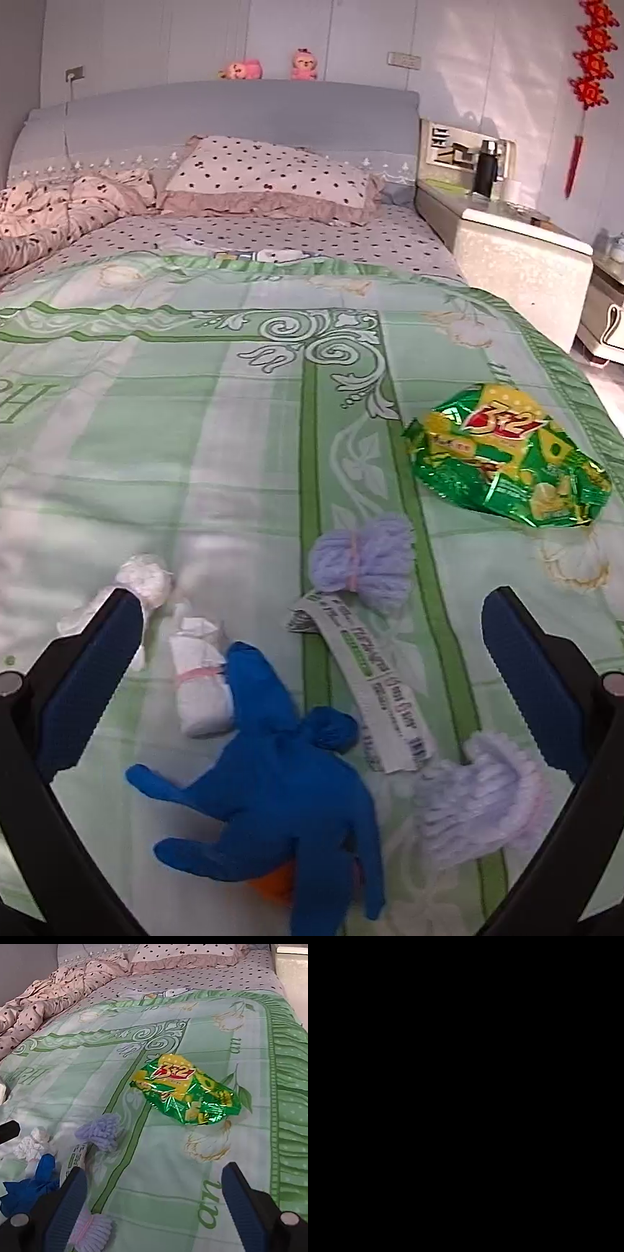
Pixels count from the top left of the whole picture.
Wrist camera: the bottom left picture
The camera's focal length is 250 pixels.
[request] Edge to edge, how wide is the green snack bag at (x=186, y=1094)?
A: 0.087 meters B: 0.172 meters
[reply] A
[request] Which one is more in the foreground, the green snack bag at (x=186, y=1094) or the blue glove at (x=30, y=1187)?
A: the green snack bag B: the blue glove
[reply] B
